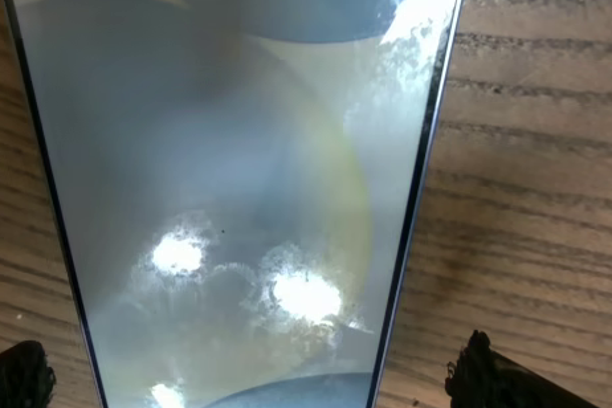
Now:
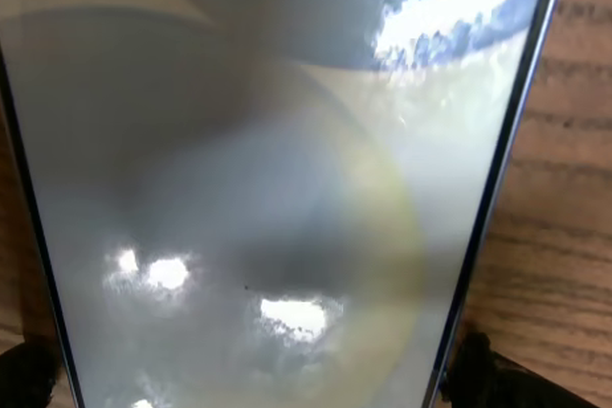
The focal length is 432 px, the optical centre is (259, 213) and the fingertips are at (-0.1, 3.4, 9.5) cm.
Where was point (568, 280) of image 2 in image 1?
[510, 232]
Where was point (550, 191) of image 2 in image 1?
[487, 151]
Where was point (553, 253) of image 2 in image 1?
[493, 208]
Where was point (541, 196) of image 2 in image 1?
[479, 156]
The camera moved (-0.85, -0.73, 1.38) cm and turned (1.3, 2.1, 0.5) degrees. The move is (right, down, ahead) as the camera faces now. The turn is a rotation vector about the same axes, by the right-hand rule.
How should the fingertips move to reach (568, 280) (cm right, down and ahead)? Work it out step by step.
Match in image 1: (510, 232)
Lens distortion: small
Corrected for the turn = (510, 232) rotated by (-1.3, -2.1, -0.5) degrees = (490, 239)
Shift in x = 490 − 568 = -78 px
Pixels from centre = 490 − 259 = 231 px
Depth = (focal length × move right − pixels from centre × move ahead) / shift = (432 × (-0.85) − 231 × 1.38) / (-78) = (-367.2 − 318.78) / (-78) = -685.98 / (-78) = 8.8 cm
Right of the camera = (x − centre x) × depth / focal length = (568 − 259) × 8.8 / 432 = 6.3 cm
Down from the camera = (y − centre y) × depth / focal length = (280 − 213) × 8.8 / 432 = 1.4 cm
From the fingertips = (right, down, depth) − fingertips = (6.3, 1.4, 8.8) − (-0.1, 3.4, 9.5) = (6.4, -2.0, -0.7) cm
Between the fingers? no
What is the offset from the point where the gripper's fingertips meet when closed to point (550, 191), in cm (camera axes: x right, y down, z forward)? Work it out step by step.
Match in image 1: (487, 151)
Lens distortion: small
Corrected for the turn = (487, 151) rotated by (-1.3, -2.1, -0.5) degrees = (466, 160)
Shift in x = 466 − 550 = -84 px
Pixels from centre = 466 − 259 = 207 px
Depth = (focal length × move right − pixels from centre × move ahead) / shift = (432 × (-0.85) − 207 × 1.38) / (-84) = (-367.2 − 285.66) / (-84) = -652.86 / (-84) = 7.8 cm
Right of the camera = (x − centre x) × depth / focal length = (550 − 259) × 7.8 / 432 = 5.3 cm
Down from the camera = (y − centre y) × depth / focal length = (191 − 213) × 7.8 / 432 = -0.4 cm
From the fingertips = (right, down, depth) − fingertips = (5.3, -0.4, 7.8) − (-0.1, 3.4, 9.5) = (5.4, -3.8, -1.7) cm
Between the fingers? no
